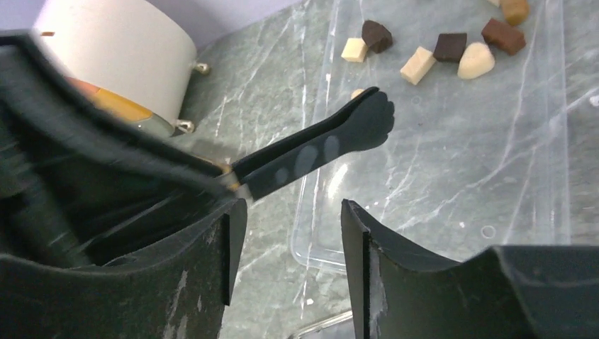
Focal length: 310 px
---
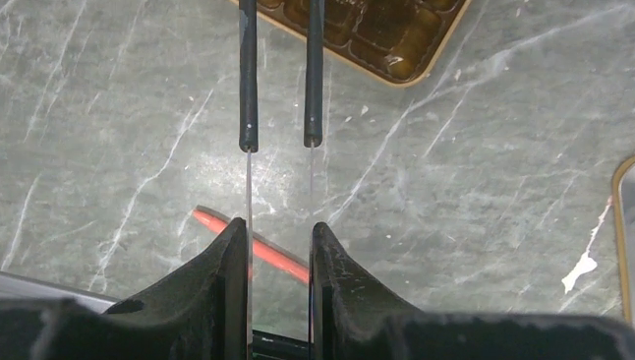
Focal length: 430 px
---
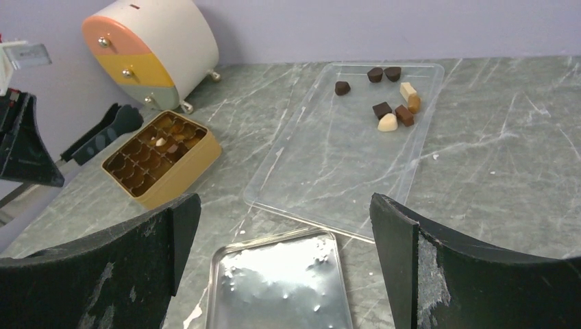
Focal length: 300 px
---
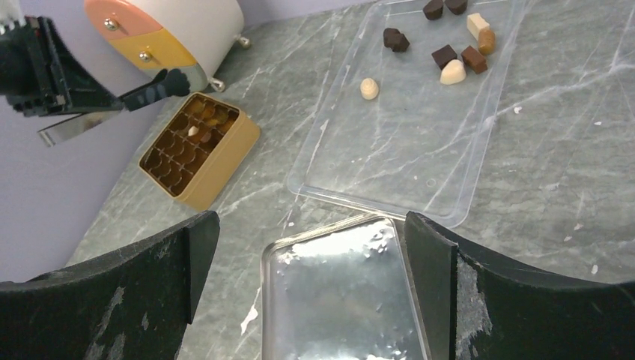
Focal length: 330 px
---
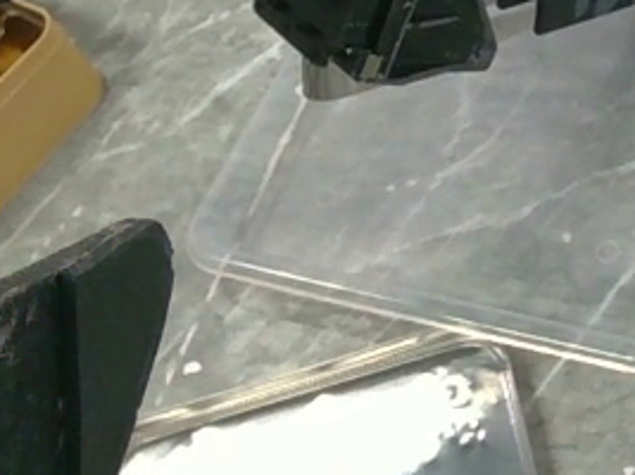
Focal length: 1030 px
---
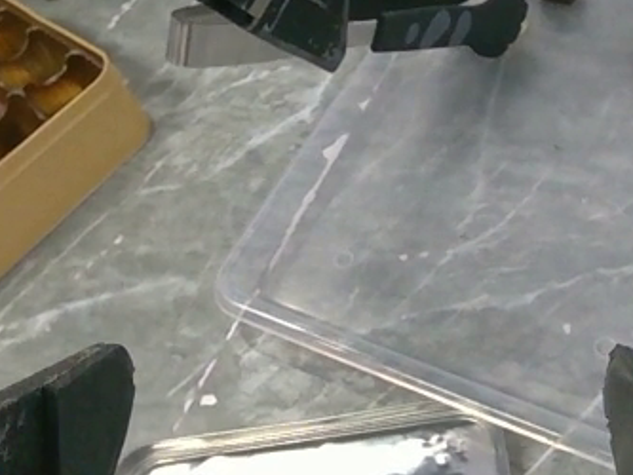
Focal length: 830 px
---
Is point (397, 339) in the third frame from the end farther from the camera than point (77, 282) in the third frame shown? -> Yes.
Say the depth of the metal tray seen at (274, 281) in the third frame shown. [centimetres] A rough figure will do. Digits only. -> 40
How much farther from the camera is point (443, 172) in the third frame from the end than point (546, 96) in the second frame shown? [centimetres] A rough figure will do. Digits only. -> 9
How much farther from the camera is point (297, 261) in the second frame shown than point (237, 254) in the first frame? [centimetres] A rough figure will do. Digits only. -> 22
